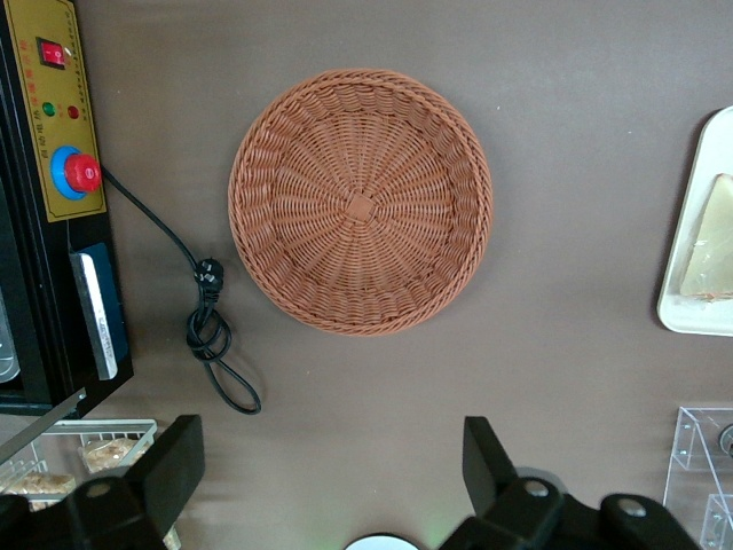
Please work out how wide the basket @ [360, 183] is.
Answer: 28.8 centimetres
